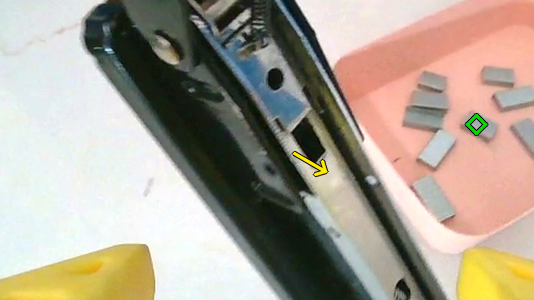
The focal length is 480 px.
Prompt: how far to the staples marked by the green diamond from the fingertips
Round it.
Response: approx. 23 centimeters

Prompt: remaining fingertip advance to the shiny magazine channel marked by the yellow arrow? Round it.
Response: approx. 1 centimeter

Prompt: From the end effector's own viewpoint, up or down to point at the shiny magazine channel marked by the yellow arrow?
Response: up

